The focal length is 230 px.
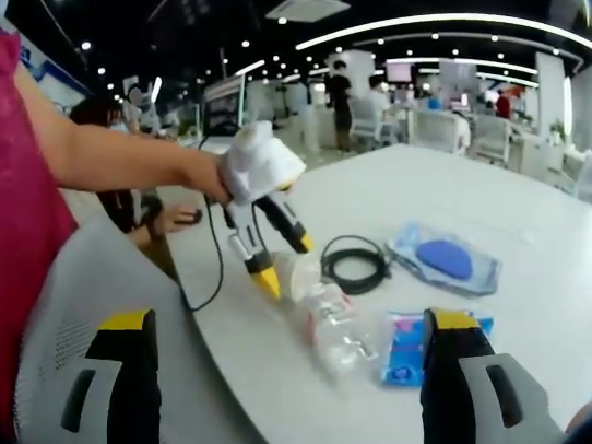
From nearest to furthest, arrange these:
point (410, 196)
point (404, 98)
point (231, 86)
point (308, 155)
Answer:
point (410, 196)
point (231, 86)
point (404, 98)
point (308, 155)

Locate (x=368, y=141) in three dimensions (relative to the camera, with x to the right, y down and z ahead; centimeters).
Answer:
(99.4, -107.9, 290.8)

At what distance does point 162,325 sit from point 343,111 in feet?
12.208

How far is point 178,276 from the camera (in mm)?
388

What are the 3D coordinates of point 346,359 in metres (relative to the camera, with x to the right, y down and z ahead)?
(0.053, 0.140, 0.204)

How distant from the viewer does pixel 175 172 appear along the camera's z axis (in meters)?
0.239

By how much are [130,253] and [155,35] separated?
4.460 metres

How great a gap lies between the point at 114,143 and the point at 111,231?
0.134 metres

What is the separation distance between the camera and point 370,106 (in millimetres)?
2628

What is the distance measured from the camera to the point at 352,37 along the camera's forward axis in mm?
4045

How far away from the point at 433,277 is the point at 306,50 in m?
5.808

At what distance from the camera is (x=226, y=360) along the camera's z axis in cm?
23.7

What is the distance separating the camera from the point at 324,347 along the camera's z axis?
0.719 ft

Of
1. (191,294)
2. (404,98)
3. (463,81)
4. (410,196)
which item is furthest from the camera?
(404,98)

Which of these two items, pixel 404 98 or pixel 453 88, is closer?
pixel 453 88

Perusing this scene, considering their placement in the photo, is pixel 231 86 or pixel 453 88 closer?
pixel 231 86

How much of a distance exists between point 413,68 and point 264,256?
11.875ft

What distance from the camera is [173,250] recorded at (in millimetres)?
462

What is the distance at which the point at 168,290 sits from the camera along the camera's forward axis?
0.312 m

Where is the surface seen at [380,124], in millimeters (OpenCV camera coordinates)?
(1144, -1292, 2759)

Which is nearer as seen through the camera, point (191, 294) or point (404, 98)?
point (191, 294)

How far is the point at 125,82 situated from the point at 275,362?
5.111m

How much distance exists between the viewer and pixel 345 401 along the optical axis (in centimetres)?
18.1
